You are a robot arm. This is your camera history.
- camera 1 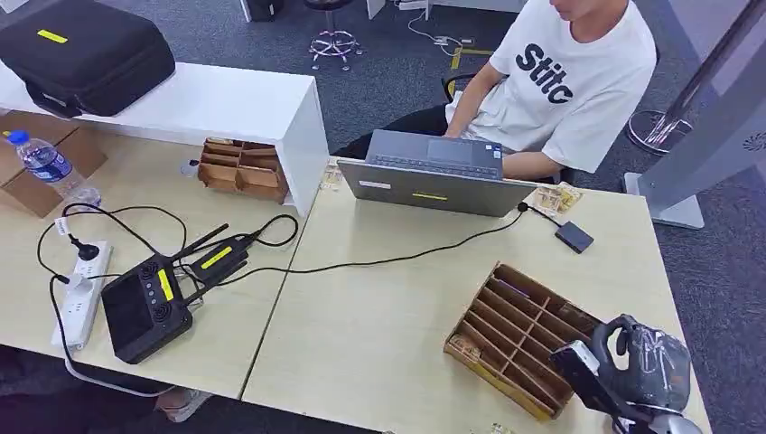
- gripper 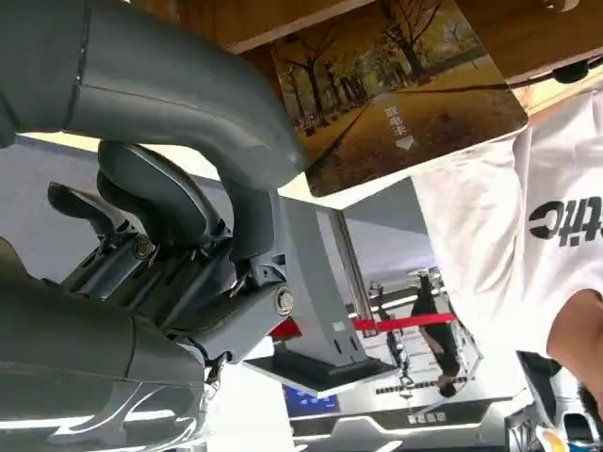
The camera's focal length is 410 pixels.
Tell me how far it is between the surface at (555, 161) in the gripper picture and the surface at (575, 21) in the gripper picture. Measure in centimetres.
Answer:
69.3
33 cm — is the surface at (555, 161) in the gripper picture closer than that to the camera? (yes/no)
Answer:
No.
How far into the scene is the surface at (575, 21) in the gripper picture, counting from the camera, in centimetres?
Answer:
11.9
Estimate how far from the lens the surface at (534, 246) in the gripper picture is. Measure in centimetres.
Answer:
69.8
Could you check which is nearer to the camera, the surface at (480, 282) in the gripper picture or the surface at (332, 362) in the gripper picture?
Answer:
surface at (480, 282) in the gripper picture
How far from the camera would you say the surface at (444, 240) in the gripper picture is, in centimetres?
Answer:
69.8
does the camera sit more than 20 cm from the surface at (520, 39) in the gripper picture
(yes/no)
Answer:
No.
